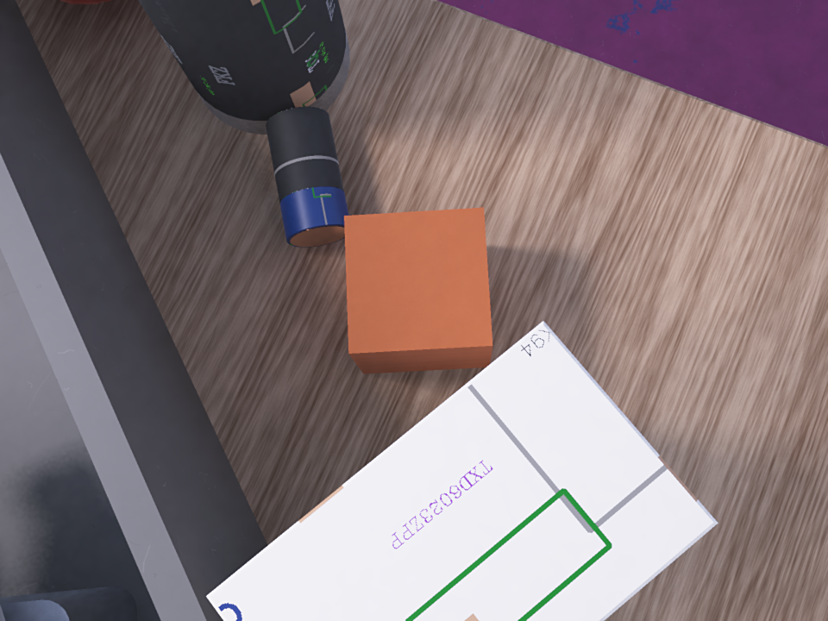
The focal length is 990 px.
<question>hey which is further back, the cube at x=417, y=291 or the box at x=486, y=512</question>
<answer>the cube</answer>
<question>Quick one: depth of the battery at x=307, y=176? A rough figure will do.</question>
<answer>0.38 m</answer>
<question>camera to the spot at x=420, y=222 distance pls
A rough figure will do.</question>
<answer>0.35 m</answer>
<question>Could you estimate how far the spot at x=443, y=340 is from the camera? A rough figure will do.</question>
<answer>0.34 m</answer>
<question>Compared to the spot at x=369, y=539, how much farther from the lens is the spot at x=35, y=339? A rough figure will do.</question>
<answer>0.18 m</answer>
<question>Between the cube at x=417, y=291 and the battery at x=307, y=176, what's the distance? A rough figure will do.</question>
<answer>0.07 m</answer>
